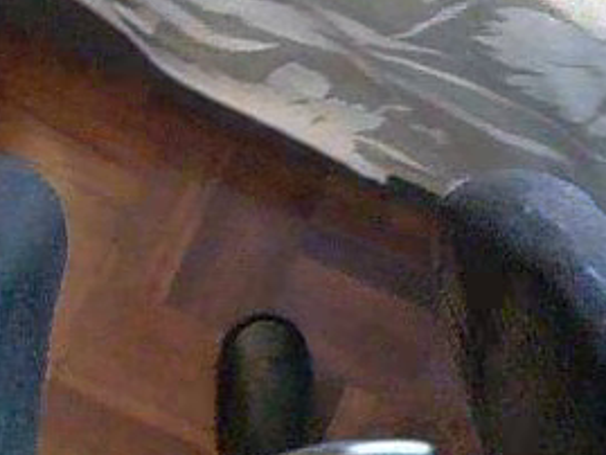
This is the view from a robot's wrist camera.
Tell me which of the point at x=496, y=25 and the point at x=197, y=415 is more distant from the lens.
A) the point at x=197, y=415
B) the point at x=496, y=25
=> A)
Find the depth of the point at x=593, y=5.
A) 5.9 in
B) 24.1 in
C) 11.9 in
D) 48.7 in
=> C)
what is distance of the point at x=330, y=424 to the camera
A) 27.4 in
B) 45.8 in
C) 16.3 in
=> A)
